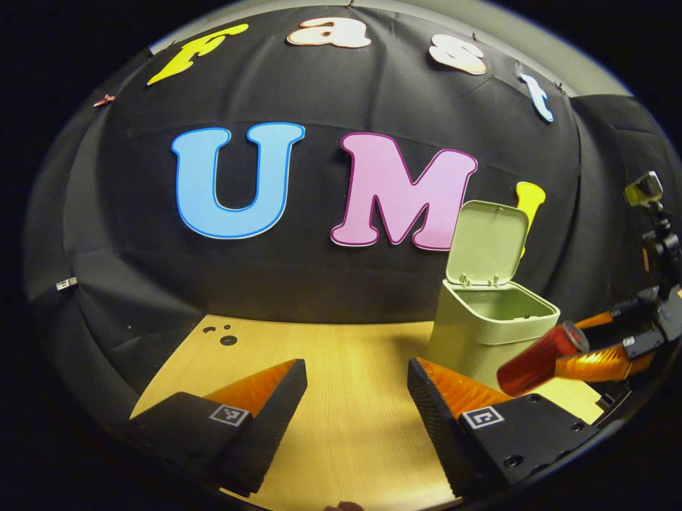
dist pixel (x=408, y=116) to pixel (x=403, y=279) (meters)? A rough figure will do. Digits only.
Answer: 0.48
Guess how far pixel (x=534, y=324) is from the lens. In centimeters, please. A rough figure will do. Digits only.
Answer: 24
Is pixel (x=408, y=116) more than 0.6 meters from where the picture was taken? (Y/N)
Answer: N.
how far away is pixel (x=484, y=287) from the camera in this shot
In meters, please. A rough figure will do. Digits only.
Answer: 0.43
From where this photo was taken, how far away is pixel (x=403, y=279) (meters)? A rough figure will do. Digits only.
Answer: 0.60
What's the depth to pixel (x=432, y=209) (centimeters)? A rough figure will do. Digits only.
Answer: 50
